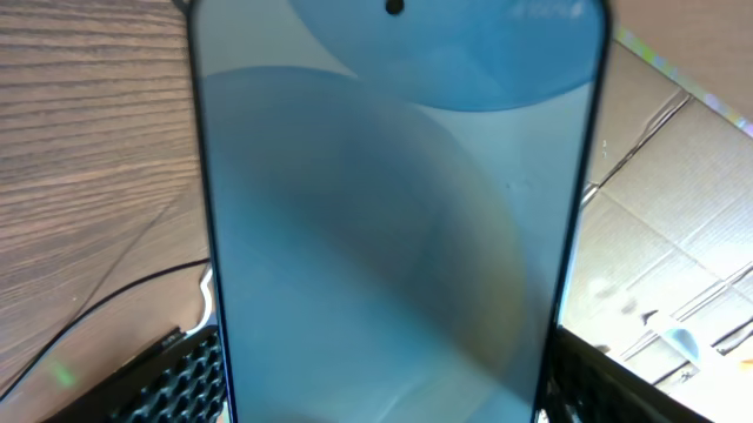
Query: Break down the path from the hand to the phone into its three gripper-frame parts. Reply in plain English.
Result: The hand-frame displacement from the fingertips to the phone is 0.4 centimeters to the right, 5.8 centimeters up and 0.1 centimeters back.
